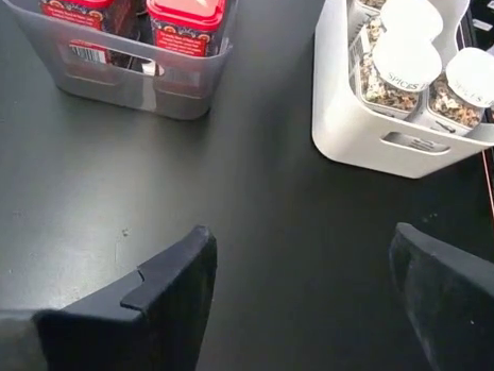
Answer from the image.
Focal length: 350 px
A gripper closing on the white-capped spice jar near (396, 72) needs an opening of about 4.3 centimeters.
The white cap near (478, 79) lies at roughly 23.6 centimeters from the camera.
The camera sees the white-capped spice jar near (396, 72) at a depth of 22.3 centimeters.
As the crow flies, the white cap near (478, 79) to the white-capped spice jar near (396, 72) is 6.4 centimeters.
